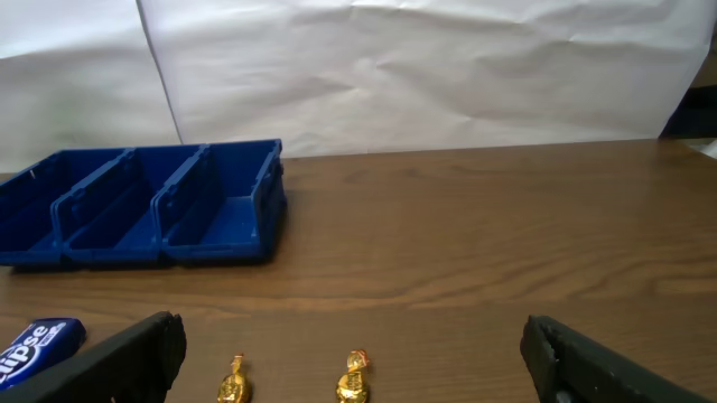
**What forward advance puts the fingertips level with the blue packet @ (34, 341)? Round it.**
12 centimetres in the pointing direction.

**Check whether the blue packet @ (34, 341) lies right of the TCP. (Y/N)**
N

